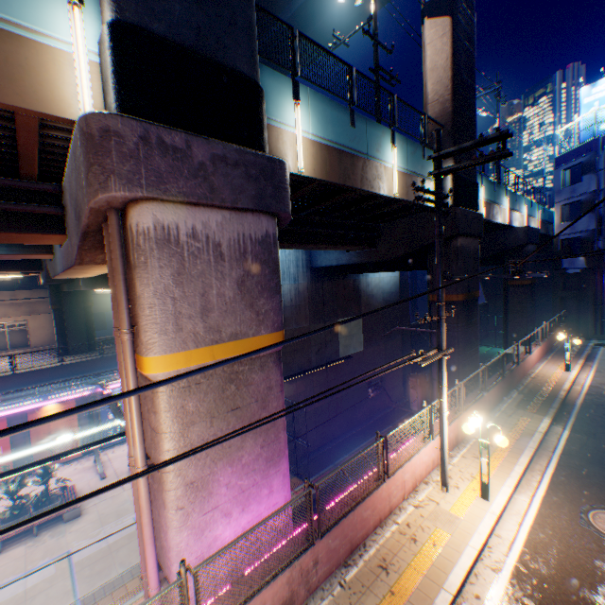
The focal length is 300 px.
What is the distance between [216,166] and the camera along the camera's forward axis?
20.1 feet

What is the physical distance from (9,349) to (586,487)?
49.4 m

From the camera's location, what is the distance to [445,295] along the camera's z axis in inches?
594

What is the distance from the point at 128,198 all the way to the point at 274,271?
3.30 m

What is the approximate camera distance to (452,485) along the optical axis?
8945 mm

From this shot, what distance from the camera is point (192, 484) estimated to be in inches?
240

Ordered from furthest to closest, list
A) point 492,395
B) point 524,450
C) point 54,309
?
point 54,309
point 492,395
point 524,450

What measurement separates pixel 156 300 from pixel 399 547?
771cm

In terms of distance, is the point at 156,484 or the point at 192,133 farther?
the point at 156,484

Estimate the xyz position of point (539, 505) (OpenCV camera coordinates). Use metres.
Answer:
(6.49, 5.56, 8.29)

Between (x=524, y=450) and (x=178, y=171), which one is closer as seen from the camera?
(x=178, y=171)

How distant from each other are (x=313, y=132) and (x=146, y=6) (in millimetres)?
4786

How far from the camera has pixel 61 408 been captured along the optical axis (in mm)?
21516

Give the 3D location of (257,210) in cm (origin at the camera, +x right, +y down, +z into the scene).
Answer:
(-101, -207, 681)

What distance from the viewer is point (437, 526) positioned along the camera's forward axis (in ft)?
24.8

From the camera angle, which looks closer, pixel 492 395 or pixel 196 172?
pixel 196 172

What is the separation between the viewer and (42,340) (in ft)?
120

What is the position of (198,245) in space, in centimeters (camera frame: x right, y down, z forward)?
(-207, -113, 599)

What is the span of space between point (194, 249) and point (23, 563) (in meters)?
18.8

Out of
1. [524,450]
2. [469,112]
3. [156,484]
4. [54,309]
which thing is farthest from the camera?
[54,309]

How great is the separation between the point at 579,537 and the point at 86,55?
14.5 meters

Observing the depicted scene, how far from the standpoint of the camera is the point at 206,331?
242 inches

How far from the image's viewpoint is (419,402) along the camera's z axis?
14.8 m
